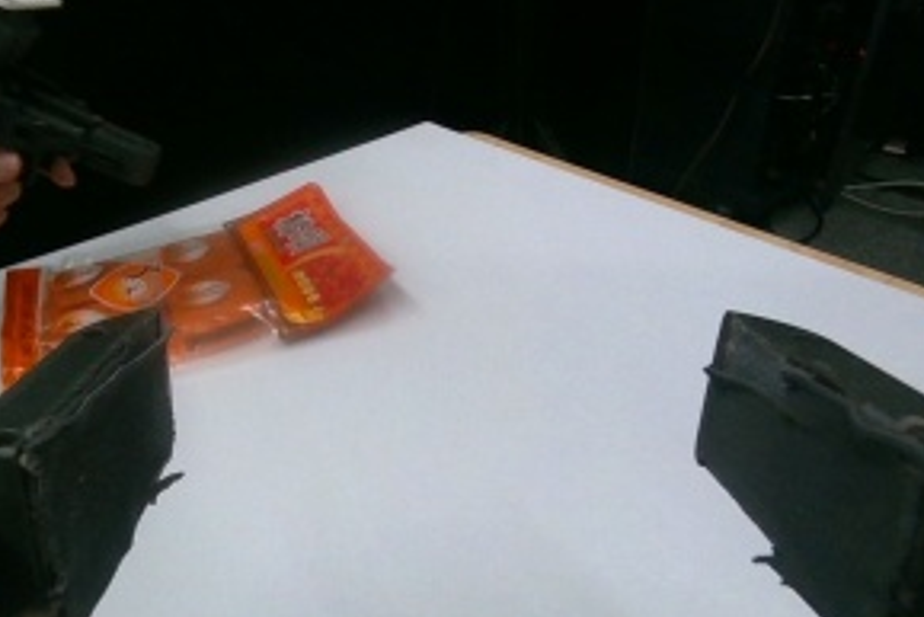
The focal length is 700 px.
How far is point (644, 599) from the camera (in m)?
0.280
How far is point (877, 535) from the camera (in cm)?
6.9
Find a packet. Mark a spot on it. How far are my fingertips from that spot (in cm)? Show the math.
Where the fingertips would meet: pixel (420, 359), depth ~ 11.2 cm
Packet: pixel (276, 273), depth ~ 50.2 cm
Forward = object depth - fingertip depth = 50.2 - 11.2 = 39.0 cm
Right of the fingertips ~ -7.3 cm
Down from the fingertips ~ -3.9 cm
Distance = sqrt(forward**2 + right**2 + down**2) = sqrt(39.0**2 + (-7.3)**2 + (-3.9)**2) = 39.9 cm
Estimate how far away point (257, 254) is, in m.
0.527
